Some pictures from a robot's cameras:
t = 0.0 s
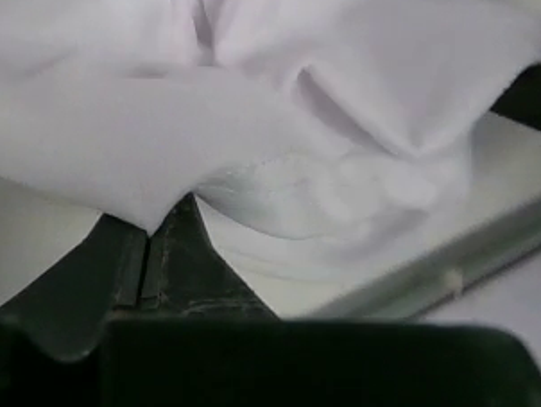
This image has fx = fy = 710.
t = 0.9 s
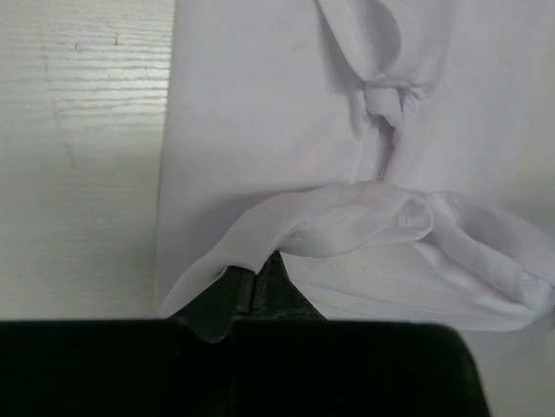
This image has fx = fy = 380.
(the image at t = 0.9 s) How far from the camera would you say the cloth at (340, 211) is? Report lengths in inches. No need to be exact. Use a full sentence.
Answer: The camera sees the cloth at (340, 211) at a depth of 7 in.
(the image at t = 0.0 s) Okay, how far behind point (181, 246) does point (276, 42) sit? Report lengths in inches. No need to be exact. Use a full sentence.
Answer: The additional distance from the camera to point (276, 42), beyond point (181, 246), is 5 in.
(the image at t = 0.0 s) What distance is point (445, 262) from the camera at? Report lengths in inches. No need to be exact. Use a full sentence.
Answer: Point (445, 262) has a depth from the camera of 14 in.
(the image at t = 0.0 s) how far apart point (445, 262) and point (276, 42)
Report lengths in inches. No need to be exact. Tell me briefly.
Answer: Straight-line distance, point (445, 262) to point (276, 42): 7 in.
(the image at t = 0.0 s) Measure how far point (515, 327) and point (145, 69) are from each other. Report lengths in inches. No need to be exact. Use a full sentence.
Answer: In the real scene, point (515, 327) and point (145, 69) are separated by 11 in, point to point.
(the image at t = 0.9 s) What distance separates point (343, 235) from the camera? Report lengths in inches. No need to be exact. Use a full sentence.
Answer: Point (343, 235) sits 6 in from the camera.
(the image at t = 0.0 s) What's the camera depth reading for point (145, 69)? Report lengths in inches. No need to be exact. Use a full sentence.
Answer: The range from the camera to point (145, 69) is 8 in.
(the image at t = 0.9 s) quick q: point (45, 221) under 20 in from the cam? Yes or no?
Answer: yes
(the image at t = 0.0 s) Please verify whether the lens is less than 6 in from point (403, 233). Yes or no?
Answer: no
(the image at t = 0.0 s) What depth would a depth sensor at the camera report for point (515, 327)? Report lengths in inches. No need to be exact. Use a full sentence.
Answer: Point (515, 327) lies at roughly 16 in from the camera.
